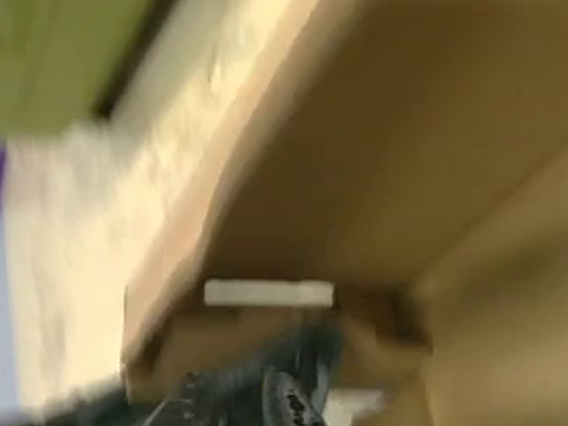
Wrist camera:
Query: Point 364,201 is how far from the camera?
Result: 178 mm
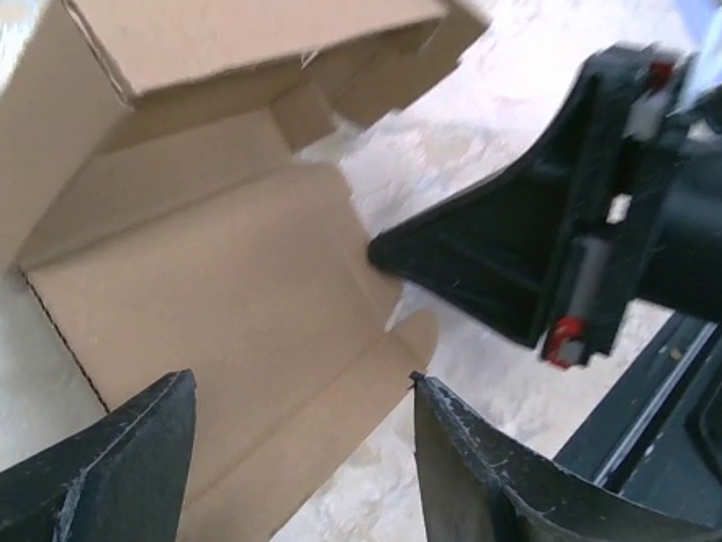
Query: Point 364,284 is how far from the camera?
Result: 269 mm
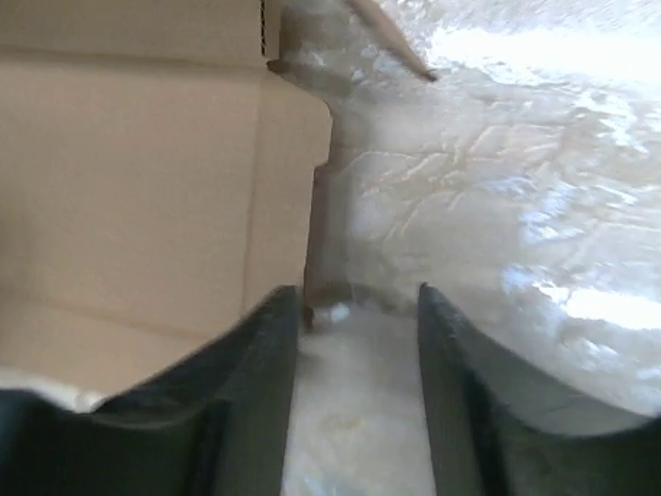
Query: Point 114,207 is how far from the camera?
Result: 185 mm
